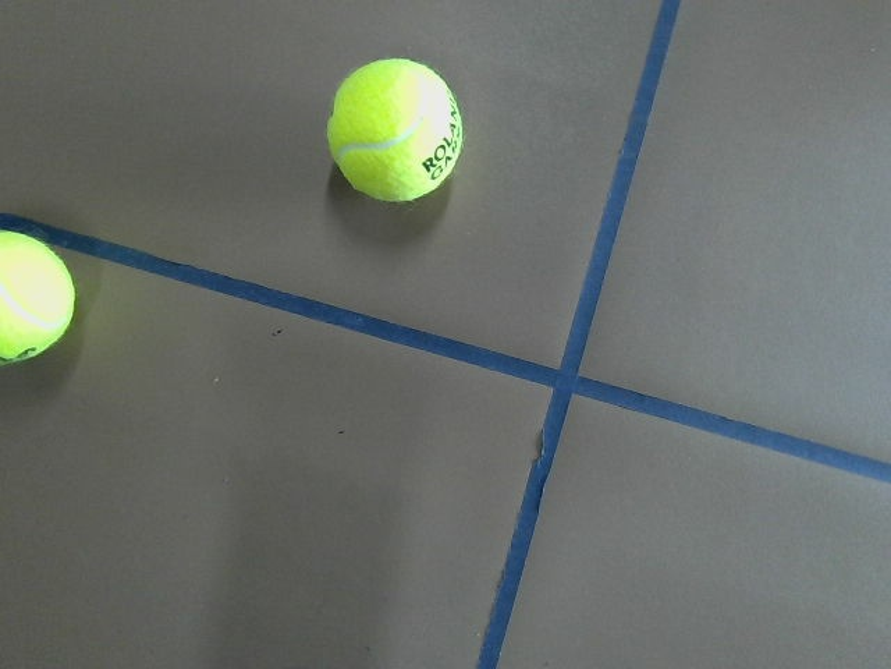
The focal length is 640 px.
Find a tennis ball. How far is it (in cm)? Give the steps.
Pixel: (393, 128)
Endpoints: (395, 59), (395, 201)
Span in pixels = 201 - 59 = 142 px
Actual span ≈ 6.6 cm
Depth = focal length * actual span / span in pixels = 640 * 6.6 / 142 = 29.7 cm
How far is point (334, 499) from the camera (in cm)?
34.9
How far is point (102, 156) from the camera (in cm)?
36.3
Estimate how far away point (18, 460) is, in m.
0.352
